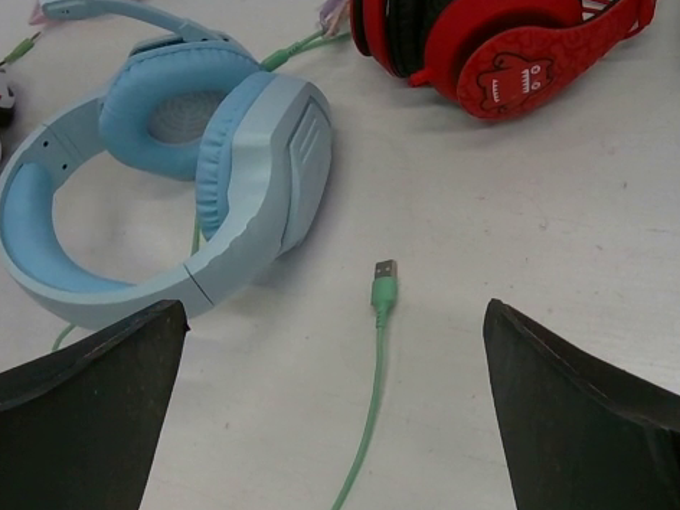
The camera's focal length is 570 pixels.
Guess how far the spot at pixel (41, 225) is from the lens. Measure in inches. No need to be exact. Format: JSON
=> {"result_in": 14}
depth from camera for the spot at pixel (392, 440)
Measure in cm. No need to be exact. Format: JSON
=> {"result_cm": 30}
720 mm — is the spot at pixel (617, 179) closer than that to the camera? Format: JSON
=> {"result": true}
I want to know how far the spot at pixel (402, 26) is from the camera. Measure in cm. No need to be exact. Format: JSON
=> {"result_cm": 31}
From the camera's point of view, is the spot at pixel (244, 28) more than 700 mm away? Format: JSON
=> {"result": false}
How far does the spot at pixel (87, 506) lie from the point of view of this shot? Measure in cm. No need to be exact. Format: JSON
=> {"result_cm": 10}
